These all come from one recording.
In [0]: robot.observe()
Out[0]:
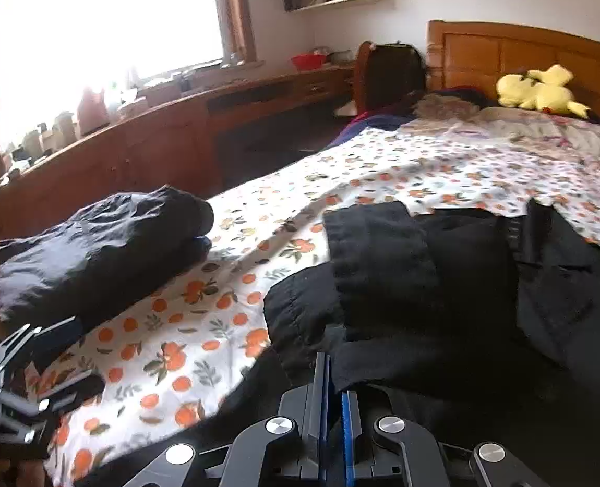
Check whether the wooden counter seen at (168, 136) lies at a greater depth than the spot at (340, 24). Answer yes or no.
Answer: no
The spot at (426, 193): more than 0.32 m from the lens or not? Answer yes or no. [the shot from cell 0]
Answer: yes
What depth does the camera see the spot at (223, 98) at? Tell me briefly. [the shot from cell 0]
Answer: About 1.249 m from the camera.
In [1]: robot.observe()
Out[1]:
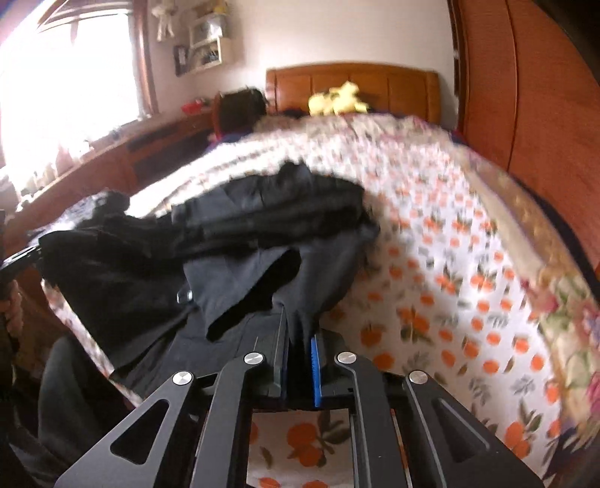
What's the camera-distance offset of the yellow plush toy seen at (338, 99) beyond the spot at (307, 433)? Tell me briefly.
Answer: Approximately 1.284 m.
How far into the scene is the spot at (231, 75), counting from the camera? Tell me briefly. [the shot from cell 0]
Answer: Somewhere near 1.651 m.
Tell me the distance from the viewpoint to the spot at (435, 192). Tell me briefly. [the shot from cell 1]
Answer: Roughly 0.518 m from the viewpoint.
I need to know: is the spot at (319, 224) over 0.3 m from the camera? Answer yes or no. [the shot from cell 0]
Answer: yes
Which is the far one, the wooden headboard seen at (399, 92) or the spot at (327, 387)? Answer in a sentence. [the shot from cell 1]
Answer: The wooden headboard seen at (399, 92), it's more distant.
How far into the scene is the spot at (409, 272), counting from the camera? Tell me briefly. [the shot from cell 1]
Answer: About 0.325 m from the camera.
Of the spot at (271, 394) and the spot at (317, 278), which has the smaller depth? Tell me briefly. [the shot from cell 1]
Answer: The spot at (271, 394), it seems.
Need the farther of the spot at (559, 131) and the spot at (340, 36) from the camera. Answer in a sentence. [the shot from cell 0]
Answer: The more distant is the spot at (340, 36).
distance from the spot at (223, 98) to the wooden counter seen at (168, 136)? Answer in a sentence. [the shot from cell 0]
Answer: My estimate is 0.312 m.
